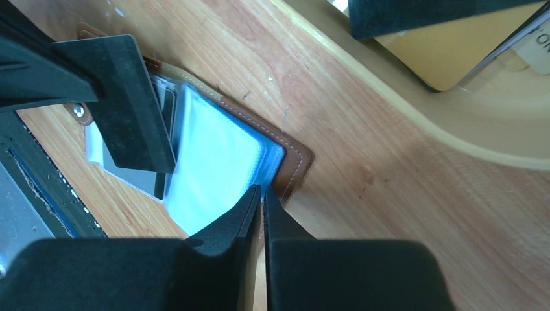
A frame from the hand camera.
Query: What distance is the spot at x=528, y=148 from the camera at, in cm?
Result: 6.3 cm.
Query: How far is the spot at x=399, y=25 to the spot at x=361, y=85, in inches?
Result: 1.2 in.
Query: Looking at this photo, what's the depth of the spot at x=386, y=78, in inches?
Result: 2.9 in.
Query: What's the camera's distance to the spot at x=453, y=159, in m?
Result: 0.106 m.
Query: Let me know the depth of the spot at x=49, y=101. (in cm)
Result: 16.3 cm.
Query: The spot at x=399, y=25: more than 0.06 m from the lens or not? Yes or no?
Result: Yes.
